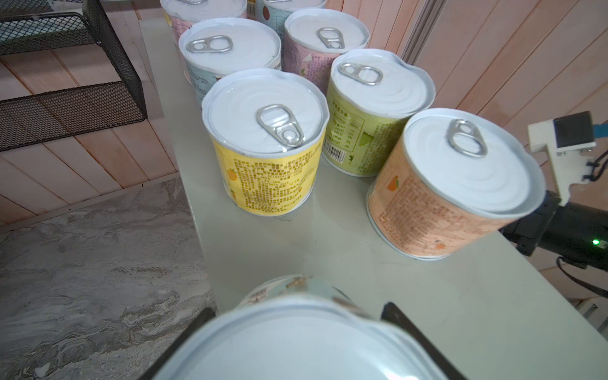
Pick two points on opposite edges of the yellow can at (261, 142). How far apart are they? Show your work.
Real size ≈ 6.8 cm
Endpoints: (217, 157), (327, 120)
Apparent size = √((327 − 217)² + (157 − 120)²) = 116 px
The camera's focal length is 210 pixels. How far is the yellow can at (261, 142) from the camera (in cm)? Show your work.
Depth = focal length × real size / apparent size = 210 × 6.8 / 116 = 12.3 cm
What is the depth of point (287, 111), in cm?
13.0
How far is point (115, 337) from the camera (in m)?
0.398
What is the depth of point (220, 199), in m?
0.165
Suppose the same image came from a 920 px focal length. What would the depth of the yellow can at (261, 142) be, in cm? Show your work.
Depth = focal length × real size / apparent size = 920 × 6.8 / 116 = 53.9 cm
